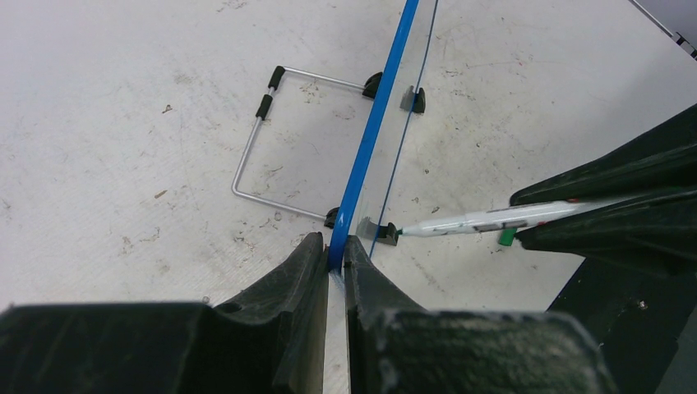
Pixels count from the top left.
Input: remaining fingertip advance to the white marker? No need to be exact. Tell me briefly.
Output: 15 mm from the fingertips.
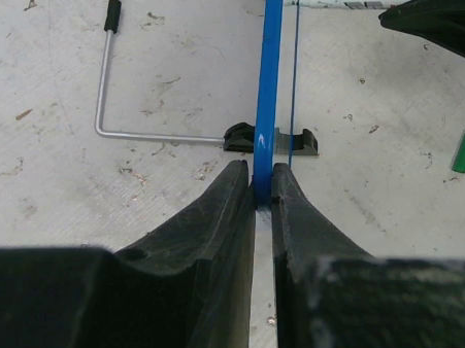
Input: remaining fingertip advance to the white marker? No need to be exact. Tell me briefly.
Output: 163 mm from the fingertips.
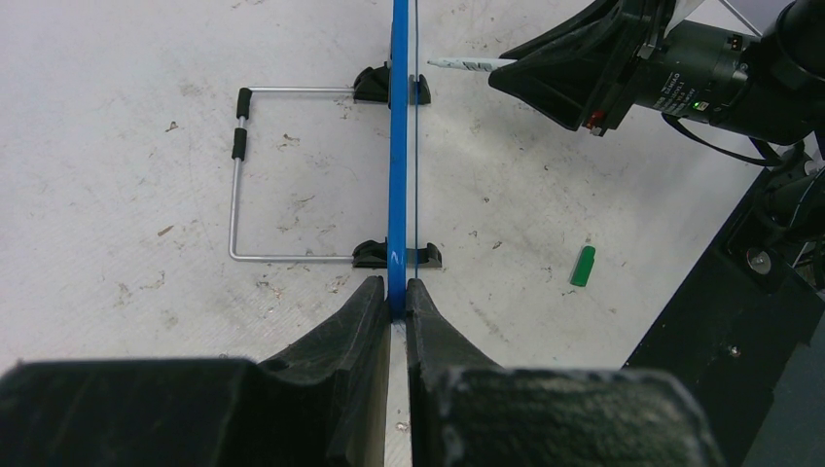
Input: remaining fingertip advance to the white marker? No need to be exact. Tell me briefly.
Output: 245 mm from the fingertips.
